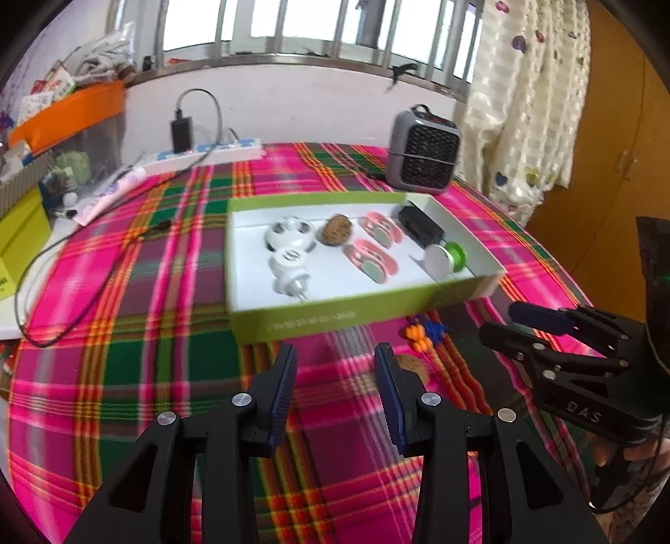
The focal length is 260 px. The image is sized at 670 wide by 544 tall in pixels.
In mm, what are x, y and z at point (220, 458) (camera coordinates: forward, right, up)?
(50, -29, -45)

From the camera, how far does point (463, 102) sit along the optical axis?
0.563 m

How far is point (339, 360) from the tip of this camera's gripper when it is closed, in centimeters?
4.0

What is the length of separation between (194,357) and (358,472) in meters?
0.126

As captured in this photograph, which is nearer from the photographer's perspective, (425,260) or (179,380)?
(179,380)

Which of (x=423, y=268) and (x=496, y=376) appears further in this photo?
(x=423, y=268)

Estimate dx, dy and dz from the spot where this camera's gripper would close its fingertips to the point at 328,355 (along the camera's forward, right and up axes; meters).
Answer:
(0.038, -0.004, -0.013)

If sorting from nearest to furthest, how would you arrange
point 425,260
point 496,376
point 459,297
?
point 496,376
point 459,297
point 425,260

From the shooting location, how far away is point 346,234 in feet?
0.785

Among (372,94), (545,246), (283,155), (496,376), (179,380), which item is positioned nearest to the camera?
(179,380)

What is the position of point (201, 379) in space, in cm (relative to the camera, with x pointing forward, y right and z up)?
(14.1, -8.6, -6.1)

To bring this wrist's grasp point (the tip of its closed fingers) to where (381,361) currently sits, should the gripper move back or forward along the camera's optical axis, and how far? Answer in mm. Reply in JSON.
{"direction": "back", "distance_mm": 27}

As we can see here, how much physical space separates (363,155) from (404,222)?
11.97 inches

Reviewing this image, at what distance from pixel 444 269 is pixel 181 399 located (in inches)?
9.13

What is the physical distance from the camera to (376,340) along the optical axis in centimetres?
18.3

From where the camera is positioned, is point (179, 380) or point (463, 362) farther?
point (463, 362)

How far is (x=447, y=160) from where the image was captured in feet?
1.122

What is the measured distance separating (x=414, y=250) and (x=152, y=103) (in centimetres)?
63.0

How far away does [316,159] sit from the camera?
1.463 feet

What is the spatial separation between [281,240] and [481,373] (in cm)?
20.4

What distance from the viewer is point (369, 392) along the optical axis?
15.3cm

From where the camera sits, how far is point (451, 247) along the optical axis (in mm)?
235

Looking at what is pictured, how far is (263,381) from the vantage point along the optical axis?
0.286ft

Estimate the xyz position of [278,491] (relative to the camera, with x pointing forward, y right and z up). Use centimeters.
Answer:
(10.2, -3.0, -11.0)

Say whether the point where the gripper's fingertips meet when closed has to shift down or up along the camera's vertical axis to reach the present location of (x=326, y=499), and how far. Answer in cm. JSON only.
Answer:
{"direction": "down", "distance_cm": 8.0}

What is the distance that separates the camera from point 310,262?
23.0 cm

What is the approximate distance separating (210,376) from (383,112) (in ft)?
2.283
